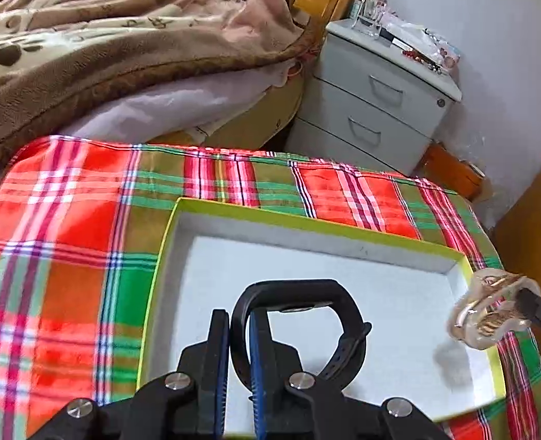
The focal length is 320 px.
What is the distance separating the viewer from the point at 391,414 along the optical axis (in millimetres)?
63

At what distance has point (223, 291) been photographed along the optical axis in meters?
0.213

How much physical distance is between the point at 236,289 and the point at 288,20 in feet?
2.483

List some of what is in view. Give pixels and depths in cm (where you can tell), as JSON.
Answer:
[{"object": "grey nightstand", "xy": [377, 104], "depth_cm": 79.9}, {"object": "brown blanket", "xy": [10, 52], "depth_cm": 40.9}, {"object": "yellow-green box", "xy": [168, 264]}, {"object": "black band", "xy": [315, 295]}]

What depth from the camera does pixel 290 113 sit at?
2.914 ft

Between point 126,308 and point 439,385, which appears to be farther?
point 439,385

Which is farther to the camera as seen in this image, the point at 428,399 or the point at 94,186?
the point at 94,186

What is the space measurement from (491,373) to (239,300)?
24.7cm

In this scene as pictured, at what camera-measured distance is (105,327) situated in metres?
0.169

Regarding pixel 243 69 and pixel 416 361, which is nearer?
pixel 416 361

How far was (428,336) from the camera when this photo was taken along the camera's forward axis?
0.239 meters

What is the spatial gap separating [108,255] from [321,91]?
2.592 feet

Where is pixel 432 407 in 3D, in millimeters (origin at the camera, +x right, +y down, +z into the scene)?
(131, 142, 194)

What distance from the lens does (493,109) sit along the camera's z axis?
100.6 cm

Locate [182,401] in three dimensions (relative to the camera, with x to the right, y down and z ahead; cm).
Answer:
(-2.2, 4.6, 6.9)

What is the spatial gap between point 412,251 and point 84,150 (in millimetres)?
314

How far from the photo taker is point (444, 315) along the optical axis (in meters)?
0.261

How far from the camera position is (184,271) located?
0.214 m
